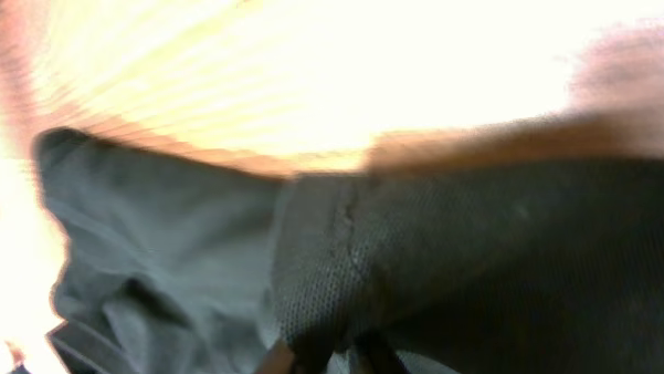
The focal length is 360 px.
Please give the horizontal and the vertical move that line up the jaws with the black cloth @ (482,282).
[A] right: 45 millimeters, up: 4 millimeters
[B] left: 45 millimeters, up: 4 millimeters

A

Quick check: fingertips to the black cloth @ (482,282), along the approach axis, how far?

14 millimeters

